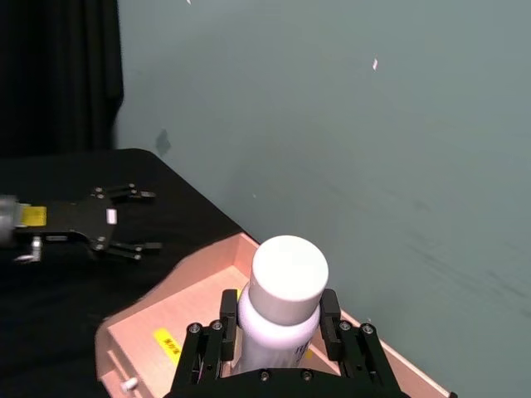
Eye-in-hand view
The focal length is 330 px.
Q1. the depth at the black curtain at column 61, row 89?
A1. 86.3 centimeters

